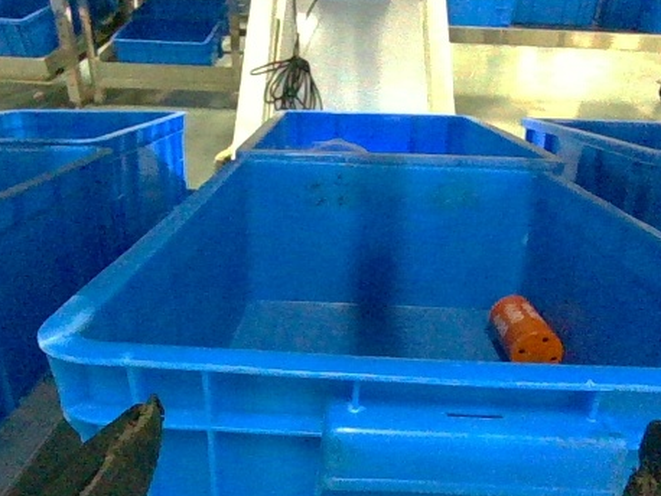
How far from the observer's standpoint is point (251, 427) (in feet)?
0.663

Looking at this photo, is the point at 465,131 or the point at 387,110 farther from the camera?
the point at 387,110

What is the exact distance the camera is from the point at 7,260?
42.3 centimetres

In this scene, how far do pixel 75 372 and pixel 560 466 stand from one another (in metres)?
0.175

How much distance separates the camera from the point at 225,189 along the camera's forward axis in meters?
0.494

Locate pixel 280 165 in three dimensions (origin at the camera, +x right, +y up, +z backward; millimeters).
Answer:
(-50, 83, -593)

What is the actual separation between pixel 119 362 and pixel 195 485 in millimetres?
61

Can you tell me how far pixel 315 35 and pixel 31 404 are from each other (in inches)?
40.42

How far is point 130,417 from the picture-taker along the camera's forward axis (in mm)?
96

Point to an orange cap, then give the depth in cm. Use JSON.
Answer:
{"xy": [526, 329], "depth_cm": 50.2}

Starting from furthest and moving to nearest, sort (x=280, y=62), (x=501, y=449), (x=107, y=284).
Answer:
1. (x=280, y=62)
2. (x=107, y=284)
3. (x=501, y=449)

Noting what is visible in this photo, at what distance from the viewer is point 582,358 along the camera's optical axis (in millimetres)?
458

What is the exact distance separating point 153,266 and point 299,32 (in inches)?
40.51

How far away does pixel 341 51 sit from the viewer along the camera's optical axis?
4.127ft

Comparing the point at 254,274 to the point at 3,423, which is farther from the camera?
the point at 254,274

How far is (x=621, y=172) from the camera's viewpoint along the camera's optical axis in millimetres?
709

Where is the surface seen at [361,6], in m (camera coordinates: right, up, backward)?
(0.065, 0.503, -1.243)

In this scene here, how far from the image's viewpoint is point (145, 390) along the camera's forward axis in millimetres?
204
